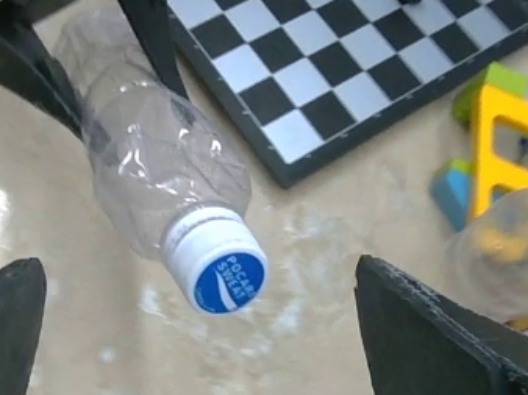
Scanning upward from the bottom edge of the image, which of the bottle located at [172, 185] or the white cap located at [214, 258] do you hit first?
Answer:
The white cap.
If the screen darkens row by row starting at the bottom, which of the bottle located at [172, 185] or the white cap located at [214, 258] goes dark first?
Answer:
The white cap.
